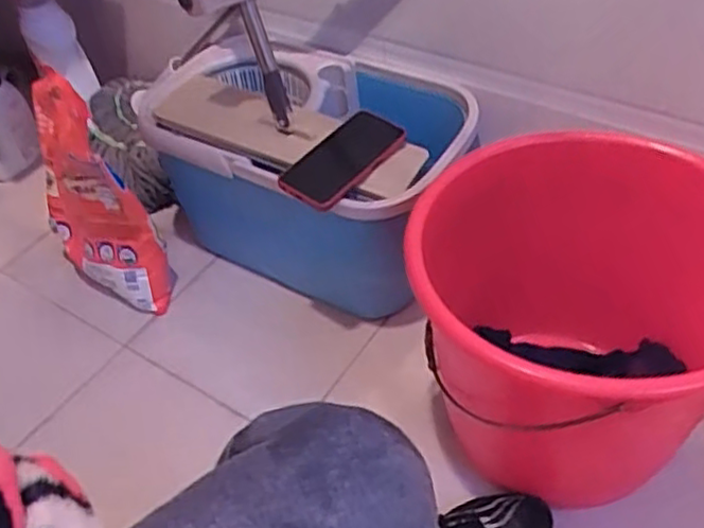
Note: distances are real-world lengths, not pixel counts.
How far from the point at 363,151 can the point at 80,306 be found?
0.529 m

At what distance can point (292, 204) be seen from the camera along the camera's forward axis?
91.0 centimetres

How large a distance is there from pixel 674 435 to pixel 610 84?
449mm

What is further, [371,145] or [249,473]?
[371,145]

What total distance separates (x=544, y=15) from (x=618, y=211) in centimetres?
27.6

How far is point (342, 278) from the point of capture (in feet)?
3.389

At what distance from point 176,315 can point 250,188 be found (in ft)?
1.016

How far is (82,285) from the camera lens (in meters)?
1.133

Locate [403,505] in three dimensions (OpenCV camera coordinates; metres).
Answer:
(0.026, 0.122, 0.368)

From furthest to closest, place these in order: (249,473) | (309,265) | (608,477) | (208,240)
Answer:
1. (208,240)
2. (309,265)
3. (608,477)
4. (249,473)

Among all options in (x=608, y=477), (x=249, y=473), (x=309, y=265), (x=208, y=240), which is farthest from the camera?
(x=208, y=240)

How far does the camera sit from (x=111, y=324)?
1.113 m

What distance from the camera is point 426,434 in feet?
3.221

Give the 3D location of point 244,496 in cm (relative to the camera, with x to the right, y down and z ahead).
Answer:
(-5.3, 11.4, 35.6)

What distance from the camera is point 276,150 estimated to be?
3.104ft

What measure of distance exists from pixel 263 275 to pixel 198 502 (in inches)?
31.11

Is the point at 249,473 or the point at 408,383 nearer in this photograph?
the point at 249,473

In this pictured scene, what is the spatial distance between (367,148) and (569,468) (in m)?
0.455

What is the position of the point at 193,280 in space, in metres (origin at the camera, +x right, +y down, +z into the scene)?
(-0.262, 0.027, 1.198)

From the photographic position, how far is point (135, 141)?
1.259 m

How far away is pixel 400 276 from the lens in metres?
0.993

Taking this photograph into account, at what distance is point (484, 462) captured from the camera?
2.677ft

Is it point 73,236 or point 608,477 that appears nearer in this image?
point 608,477
